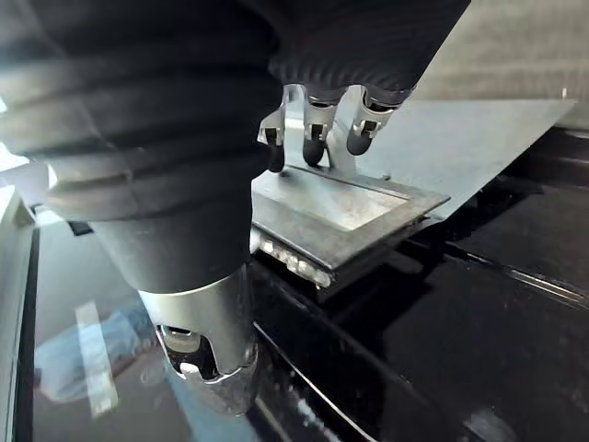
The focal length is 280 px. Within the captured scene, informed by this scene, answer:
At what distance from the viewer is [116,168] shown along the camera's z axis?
51 millimetres

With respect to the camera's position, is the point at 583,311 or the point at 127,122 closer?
the point at 127,122

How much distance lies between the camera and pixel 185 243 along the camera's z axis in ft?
0.198

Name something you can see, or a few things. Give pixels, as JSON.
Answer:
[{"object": "glossy black door", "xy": [459, 313]}]

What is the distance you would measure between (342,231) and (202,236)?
74 millimetres

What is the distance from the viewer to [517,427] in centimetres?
8.6

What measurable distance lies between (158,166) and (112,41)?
0.019 metres

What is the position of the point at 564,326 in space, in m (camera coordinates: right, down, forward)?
(0.112, 0.038, 0.110)

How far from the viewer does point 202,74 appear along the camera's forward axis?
48mm

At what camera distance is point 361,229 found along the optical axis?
122 mm

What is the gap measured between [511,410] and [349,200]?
10.2cm

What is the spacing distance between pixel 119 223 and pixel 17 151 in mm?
22

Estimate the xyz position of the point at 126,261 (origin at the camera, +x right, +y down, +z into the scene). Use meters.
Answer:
(-0.035, 0.007, 0.062)

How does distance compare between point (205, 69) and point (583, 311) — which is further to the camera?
point (583, 311)

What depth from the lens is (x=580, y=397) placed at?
89 mm

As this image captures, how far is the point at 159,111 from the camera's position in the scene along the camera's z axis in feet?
0.156

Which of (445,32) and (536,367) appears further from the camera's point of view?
(536,367)

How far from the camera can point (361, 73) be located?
2.78 inches
